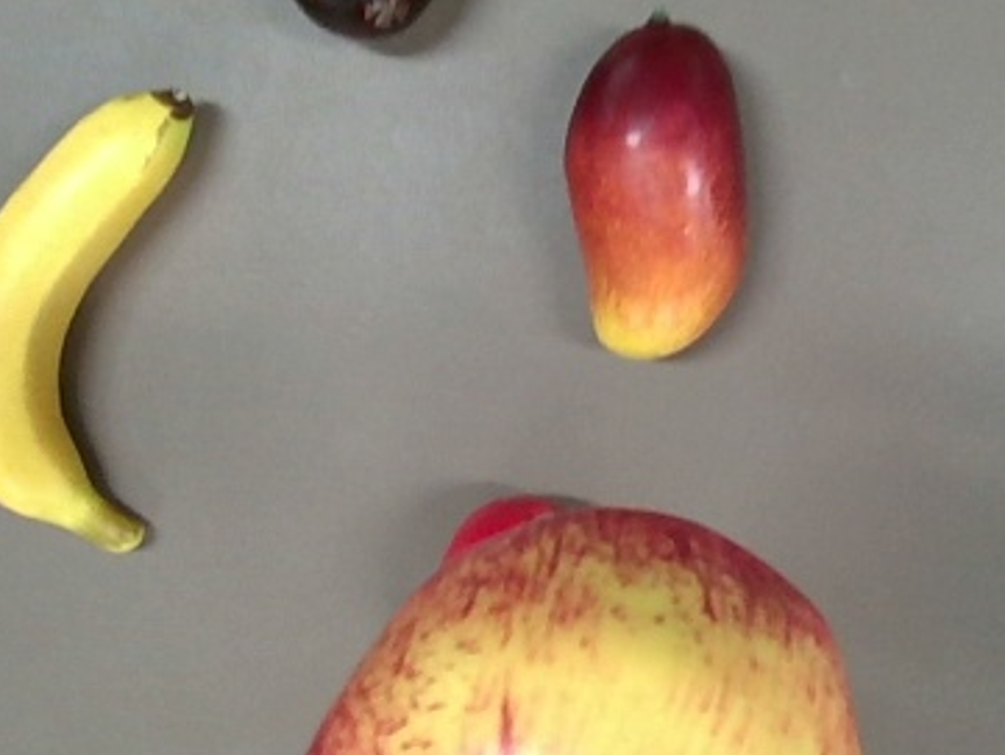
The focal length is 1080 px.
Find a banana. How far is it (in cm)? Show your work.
Position in the image: (82, 199)
Opposite edges: (34, 519), (80, 120)
Span in the image = sqrt((80 - 34)^2 + (519 - 120)^2) = 402 px
True span ≈ 16.3 cm
Distance = focal length * true span / span in the image = 1080 * 16.3 / 402 = 43.8 cm
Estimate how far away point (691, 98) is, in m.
0.38
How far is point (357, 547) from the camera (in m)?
0.47
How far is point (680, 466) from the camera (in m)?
0.46
